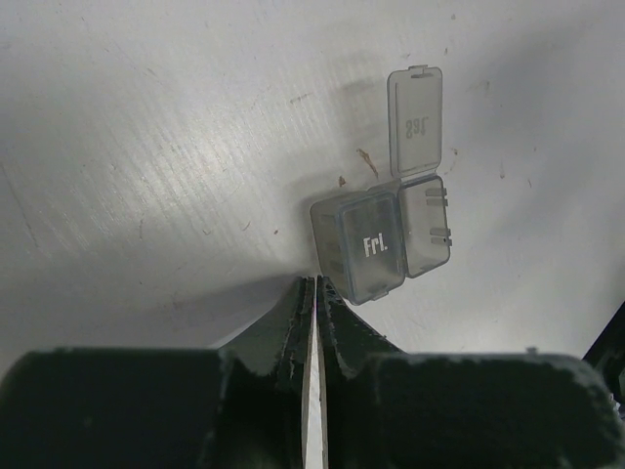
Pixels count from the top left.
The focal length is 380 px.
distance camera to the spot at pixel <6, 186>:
10.1 cm
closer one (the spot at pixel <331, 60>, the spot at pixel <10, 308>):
The spot at pixel <10, 308>
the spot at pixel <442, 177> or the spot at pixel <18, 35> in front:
The spot at pixel <18, 35>
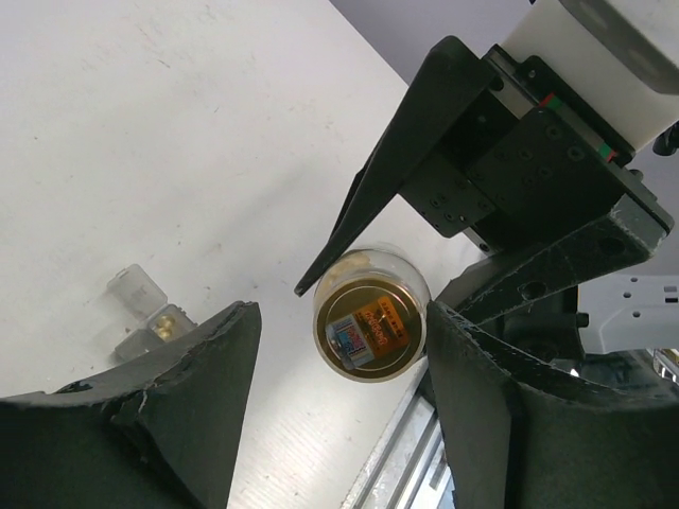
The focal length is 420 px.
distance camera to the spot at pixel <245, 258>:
39.4 cm
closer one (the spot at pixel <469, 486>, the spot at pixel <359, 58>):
The spot at pixel <469, 486>
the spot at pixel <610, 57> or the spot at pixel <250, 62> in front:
The spot at pixel <610, 57>
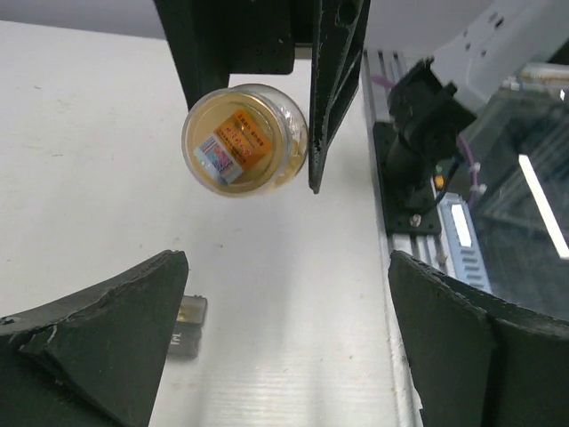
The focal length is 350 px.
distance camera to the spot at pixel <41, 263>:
36.3 cm
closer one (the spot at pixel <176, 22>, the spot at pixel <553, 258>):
The spot at pixel <176, 22>
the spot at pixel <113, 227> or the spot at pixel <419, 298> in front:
The spot at pixel <419, 298>
